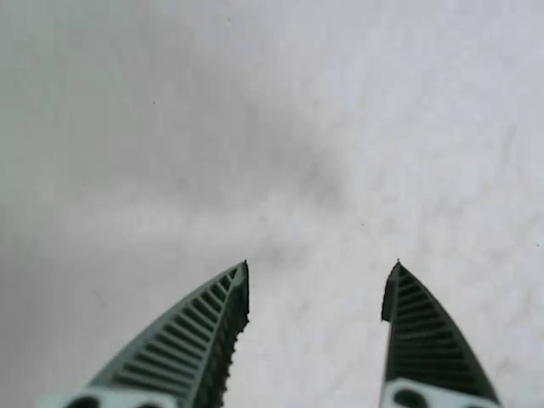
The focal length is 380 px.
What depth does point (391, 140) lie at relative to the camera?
0.672ft

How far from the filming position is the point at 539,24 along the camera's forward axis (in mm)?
194
